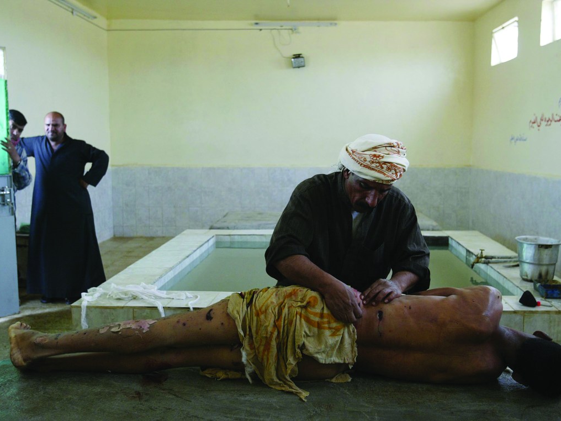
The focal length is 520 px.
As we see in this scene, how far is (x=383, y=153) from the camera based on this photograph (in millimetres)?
2052

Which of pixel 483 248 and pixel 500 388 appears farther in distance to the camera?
pixel 483 248

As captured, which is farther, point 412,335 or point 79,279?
point 79,279

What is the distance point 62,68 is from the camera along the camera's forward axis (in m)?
6.20

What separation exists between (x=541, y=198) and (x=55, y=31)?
561cm

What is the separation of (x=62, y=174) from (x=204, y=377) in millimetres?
2831

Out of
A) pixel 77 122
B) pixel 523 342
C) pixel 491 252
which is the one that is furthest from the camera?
pixel 77 122

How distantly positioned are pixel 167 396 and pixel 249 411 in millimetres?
338

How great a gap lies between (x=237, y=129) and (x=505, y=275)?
4924mm

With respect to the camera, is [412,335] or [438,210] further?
[438,210]

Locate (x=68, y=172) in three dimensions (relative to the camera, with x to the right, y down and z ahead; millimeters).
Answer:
(-1767, -320, 4361)

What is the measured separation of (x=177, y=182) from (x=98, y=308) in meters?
4.95

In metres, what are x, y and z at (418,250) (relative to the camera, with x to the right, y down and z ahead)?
(0.60, 0.17, 2.25)

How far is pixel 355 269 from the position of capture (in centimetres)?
225

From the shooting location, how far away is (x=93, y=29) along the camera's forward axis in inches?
281

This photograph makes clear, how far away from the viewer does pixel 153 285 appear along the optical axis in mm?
3202

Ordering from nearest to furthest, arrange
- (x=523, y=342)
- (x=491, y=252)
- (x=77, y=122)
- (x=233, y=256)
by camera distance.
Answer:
(x=523, y=342) < (x=491, y=252) < (x=233, y=256) < (x=77, y=122)

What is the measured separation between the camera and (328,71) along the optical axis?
7.54 m

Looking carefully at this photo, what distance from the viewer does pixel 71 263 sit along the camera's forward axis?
4.37 meters

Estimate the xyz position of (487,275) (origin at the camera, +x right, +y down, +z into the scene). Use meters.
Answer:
(1.63, 0.51, 4.04)

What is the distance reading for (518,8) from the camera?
5893 millimetres

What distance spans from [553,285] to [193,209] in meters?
5.58

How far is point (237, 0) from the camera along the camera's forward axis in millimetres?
6486
